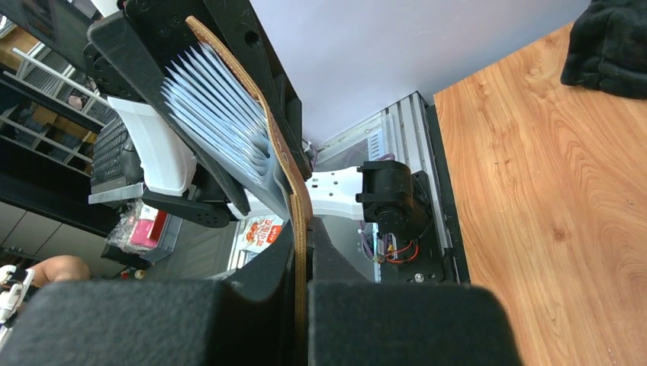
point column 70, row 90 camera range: 3.595 m
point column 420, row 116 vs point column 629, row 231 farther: Point column 420, row 116
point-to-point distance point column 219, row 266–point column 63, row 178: 2.535 m
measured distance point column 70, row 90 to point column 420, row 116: 4.265 m
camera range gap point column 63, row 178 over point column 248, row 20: 3.532 m
